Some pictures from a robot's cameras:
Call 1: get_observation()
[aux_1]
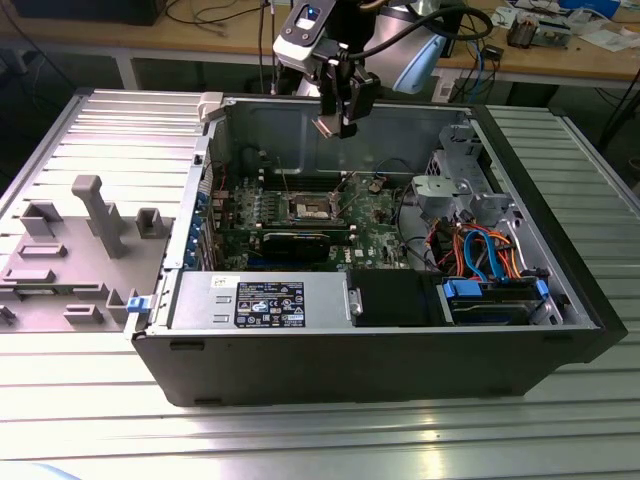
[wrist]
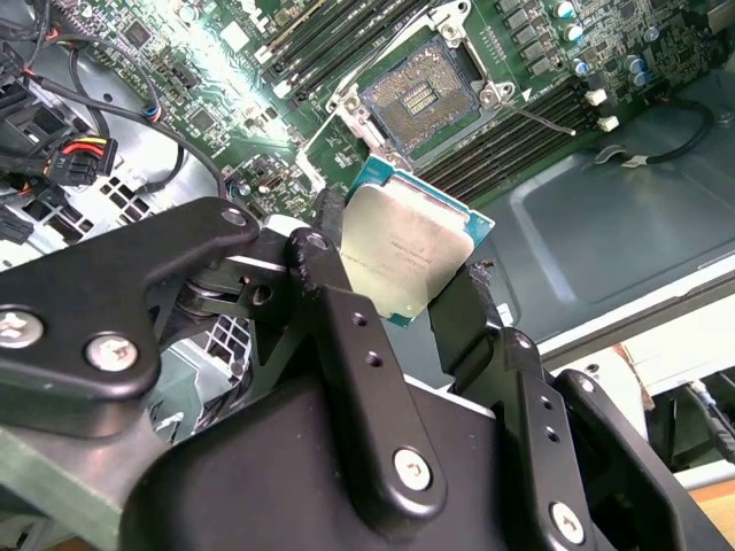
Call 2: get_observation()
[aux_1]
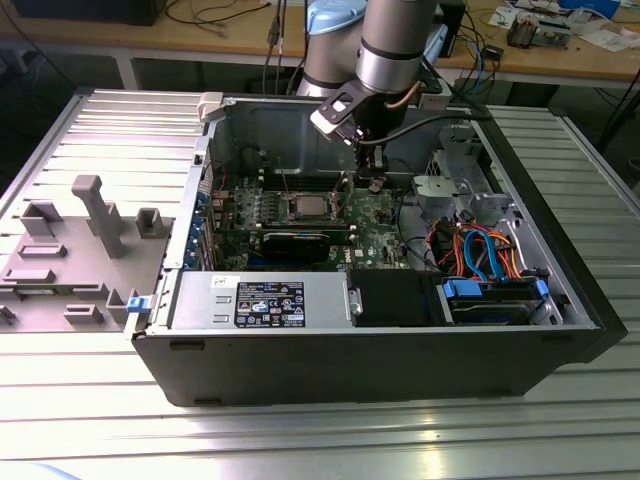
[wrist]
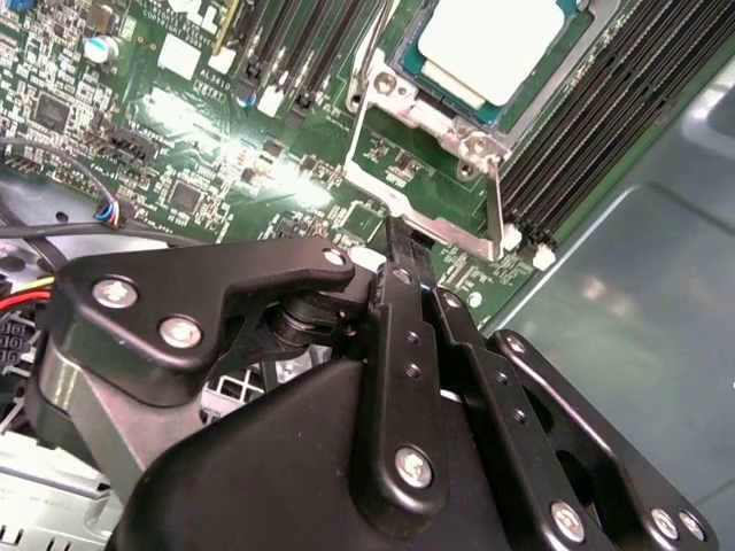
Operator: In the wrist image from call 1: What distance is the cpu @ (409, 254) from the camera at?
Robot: Close to 14.5 cm.
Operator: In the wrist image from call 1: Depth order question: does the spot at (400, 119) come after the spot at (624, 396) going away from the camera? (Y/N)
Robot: N
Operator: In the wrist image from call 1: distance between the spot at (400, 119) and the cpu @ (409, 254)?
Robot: Somewhere around 17.3 cm.
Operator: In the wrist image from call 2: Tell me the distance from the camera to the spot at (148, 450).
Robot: It's 6.2 cm away.
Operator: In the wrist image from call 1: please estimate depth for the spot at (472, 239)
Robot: Depth: 14.4 cm.
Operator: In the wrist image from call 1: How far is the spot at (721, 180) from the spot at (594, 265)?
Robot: approx 7.1 cm
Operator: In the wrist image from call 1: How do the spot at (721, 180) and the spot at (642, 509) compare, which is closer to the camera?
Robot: The closer one is the spot at (642, 509).
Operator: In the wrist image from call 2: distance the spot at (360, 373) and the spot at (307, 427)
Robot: That's roughly 1.9 cm.
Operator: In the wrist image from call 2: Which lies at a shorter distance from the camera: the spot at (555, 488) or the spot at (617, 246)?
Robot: The nearer one is the spot at (555, 488).
